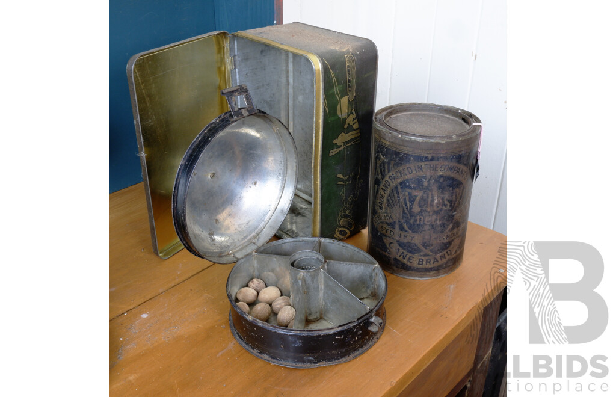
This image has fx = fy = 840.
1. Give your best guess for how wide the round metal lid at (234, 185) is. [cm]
20.4 centimeters
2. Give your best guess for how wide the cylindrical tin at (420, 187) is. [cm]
12.9 centimeters
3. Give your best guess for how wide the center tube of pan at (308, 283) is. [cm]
3.8 centimeters
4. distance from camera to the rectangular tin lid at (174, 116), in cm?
112.8 centimeters
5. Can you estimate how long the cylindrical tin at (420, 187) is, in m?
0.227 meters
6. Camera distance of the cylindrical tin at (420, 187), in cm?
106.8 centimeters
